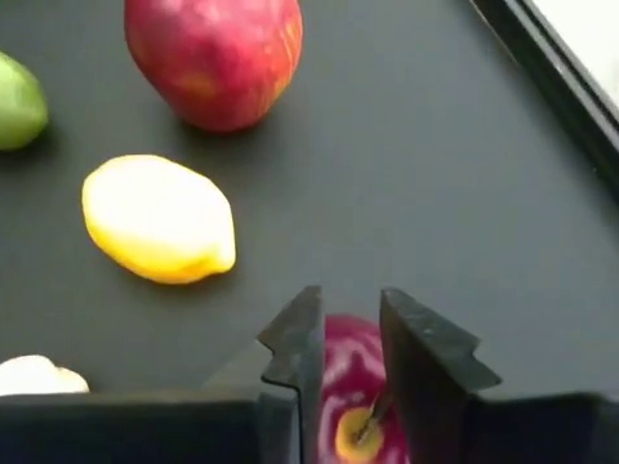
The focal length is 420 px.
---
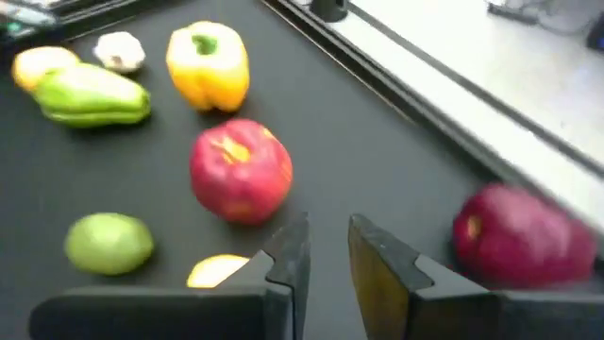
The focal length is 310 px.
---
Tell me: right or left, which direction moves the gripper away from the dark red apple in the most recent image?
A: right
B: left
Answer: B: left
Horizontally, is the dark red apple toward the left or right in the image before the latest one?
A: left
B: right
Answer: A: left
